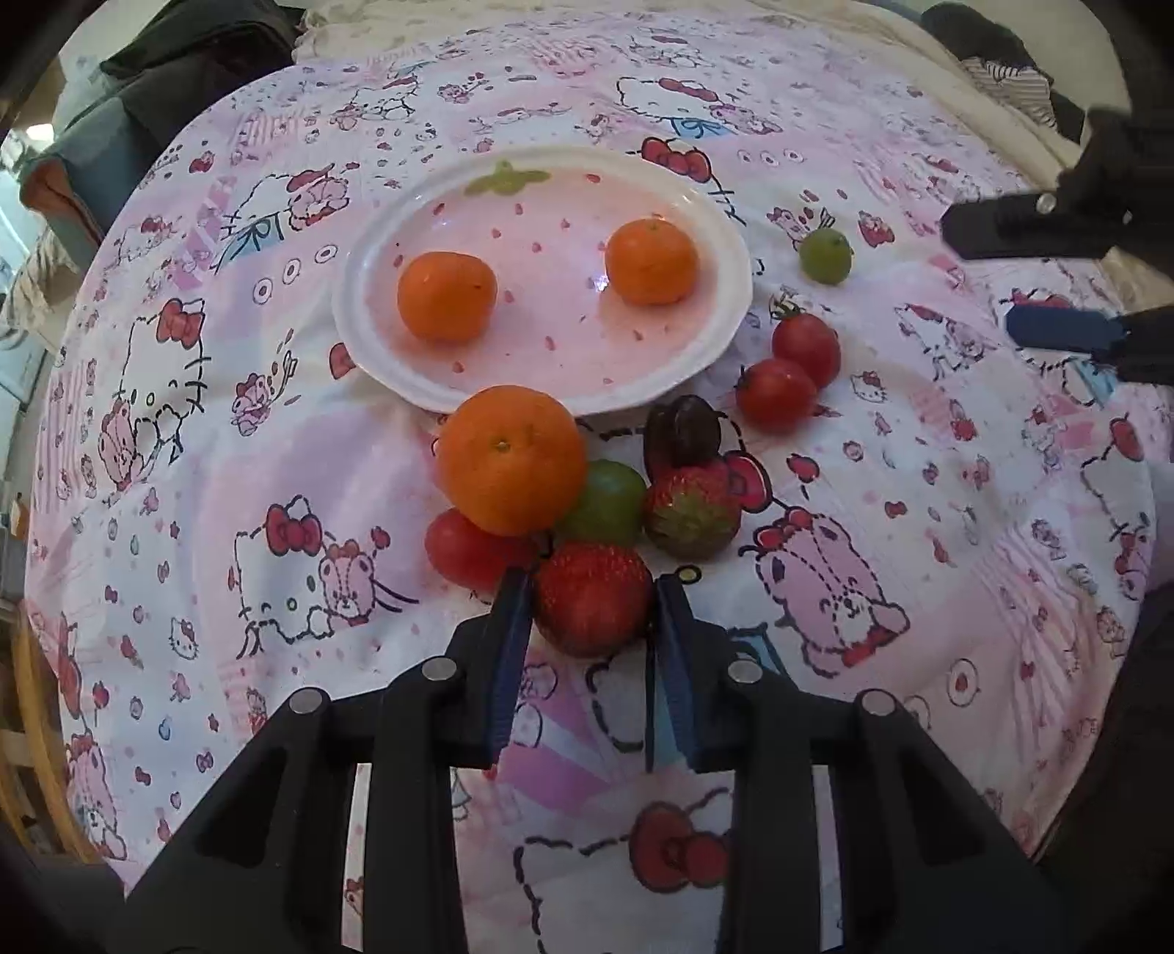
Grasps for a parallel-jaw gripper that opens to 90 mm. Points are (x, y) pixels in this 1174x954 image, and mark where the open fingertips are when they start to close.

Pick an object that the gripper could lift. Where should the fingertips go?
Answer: [[577, 268], [710, 244]]

